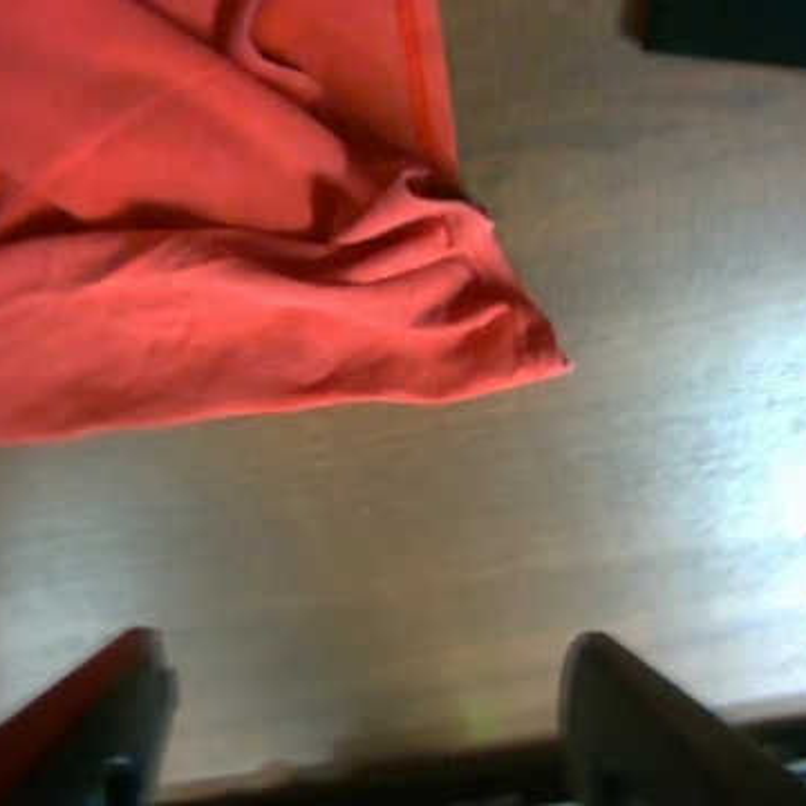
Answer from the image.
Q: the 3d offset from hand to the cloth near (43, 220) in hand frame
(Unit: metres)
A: Left by 0.130 m, up by 0.016 m, forward by 0.223 m
